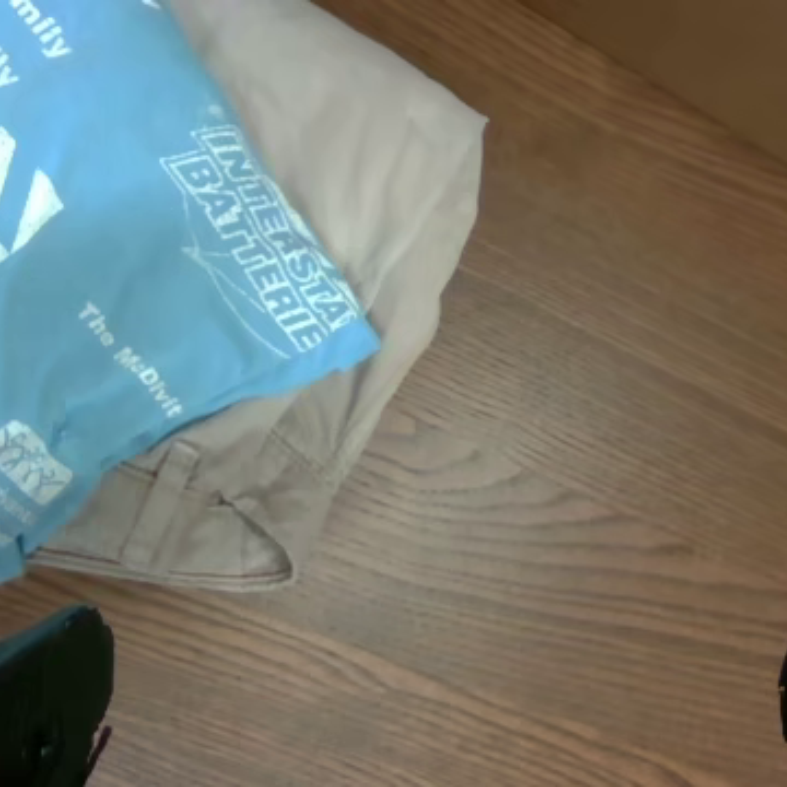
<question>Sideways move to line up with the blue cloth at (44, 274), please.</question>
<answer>15.1 cm left</answer>
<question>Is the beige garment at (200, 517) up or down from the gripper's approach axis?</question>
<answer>down</answer>
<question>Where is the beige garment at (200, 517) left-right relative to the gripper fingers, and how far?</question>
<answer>10.7 cm left</answer>
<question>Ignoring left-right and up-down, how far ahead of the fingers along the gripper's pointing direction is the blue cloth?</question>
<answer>~18.3 cm</answer>
